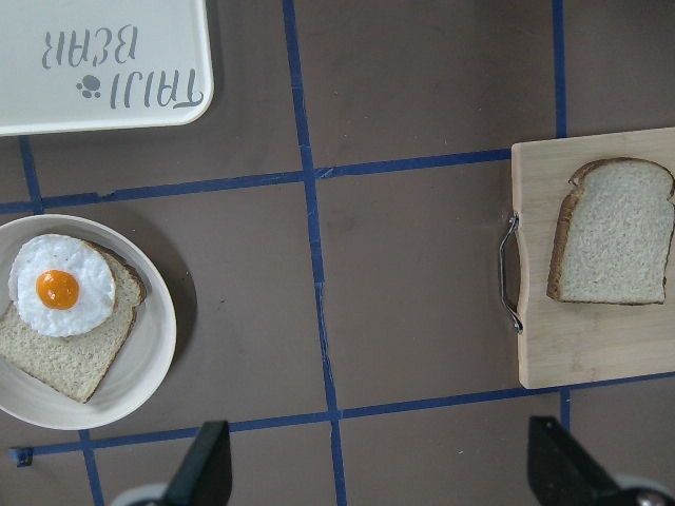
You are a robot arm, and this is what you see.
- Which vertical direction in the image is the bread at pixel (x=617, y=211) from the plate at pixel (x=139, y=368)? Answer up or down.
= up
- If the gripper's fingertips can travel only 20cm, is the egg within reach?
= No.
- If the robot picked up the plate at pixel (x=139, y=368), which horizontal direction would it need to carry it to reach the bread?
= right
